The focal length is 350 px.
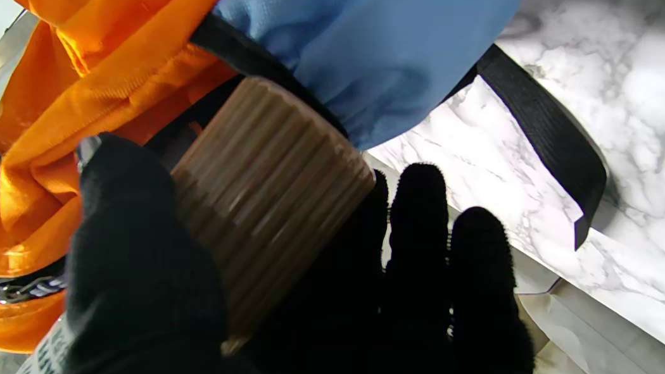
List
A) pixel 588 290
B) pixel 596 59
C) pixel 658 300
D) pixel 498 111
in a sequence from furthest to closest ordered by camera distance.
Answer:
pixel 588 290
pixel 658 300
pixel 498 111
pixel 596 59

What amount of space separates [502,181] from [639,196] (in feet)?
0.371

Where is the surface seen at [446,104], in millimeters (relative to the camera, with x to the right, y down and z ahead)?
(94, -67, 293)

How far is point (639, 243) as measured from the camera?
0.248 m

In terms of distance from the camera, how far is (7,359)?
2.521ft

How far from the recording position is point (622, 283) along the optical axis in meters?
0.306

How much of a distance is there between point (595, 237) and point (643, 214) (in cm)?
6.6

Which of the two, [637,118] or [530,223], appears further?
[530,223]

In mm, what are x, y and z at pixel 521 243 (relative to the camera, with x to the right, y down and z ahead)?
(218, 67, 401)

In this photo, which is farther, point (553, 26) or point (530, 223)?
point (530, 223)

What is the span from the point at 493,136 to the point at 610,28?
0.127m

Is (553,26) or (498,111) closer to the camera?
(553,26)

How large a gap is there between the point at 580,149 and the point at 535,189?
9.0 cm

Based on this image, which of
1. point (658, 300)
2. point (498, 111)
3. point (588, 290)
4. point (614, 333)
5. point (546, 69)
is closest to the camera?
point (546, 69)

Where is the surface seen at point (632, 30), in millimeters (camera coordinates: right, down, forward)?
(124, -64, 148)

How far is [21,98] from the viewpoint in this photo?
22.7 cm

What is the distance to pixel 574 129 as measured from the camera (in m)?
0.208

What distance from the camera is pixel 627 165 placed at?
0.665 ft

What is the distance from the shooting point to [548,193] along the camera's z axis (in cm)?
28.2

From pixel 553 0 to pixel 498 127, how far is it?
11.2 centimetres

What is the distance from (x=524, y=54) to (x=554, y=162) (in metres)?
0.068

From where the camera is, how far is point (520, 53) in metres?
0.198

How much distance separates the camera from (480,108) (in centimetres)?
26.2
